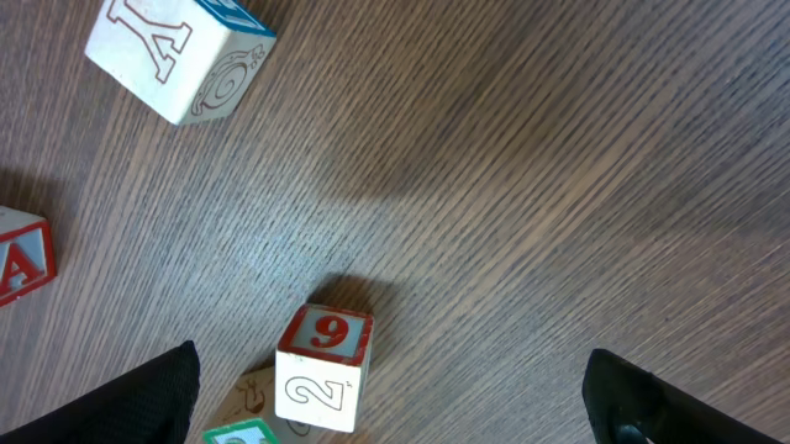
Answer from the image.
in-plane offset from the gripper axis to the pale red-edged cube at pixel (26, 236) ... Left by 14 centimetres and up by 0 centimetres
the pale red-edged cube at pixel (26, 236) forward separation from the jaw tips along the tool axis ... 6 centimetres
